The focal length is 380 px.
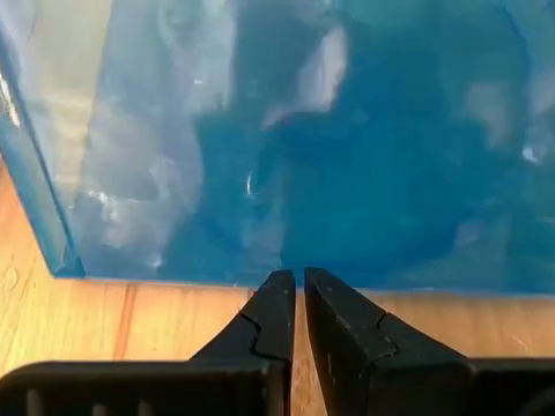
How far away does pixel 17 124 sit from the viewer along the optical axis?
0.12 m

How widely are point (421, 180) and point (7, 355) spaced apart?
0.17 m

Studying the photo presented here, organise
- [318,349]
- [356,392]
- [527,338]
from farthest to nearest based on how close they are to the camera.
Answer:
1. [527,338]
2. [318,349]
3. [356,392]

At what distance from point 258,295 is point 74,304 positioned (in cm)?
9.3

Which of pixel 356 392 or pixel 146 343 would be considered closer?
pixel 356 392

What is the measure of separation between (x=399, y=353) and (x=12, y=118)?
13.6 cm

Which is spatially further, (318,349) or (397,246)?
(397,246)

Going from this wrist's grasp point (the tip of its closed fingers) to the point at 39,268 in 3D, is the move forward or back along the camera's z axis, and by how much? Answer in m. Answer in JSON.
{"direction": "forward", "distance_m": 0.038}

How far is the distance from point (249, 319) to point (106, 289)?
0.304 feet

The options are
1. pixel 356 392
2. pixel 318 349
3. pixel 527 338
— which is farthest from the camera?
pixel 527 338

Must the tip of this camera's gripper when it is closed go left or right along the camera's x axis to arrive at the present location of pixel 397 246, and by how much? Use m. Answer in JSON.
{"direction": "right", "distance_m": 0.036}

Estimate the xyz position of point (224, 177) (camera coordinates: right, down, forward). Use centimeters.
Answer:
(-1.8, -1.0, 12.7)

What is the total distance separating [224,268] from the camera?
0.14 meters

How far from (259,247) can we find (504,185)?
3.34 inches

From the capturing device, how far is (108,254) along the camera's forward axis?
14.0 cm

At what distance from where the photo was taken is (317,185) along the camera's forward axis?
12.6 cm

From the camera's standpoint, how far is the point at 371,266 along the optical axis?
130 mm

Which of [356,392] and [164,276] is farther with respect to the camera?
[164,276]

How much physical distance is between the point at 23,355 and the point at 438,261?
0.512ft

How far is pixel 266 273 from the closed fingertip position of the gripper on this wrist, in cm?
2.3

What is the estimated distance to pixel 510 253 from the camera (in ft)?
0.42

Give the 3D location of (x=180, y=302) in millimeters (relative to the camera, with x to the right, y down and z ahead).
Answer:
(-36, 35, 137)

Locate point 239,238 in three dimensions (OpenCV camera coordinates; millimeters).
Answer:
(-13, 11, 133)

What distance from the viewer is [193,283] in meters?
0.14

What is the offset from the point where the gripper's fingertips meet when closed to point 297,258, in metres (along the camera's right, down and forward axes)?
(0.002, -0.003, 0.021)

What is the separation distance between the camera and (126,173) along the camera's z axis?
132 millimetres

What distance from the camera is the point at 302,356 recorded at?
0.11 meters
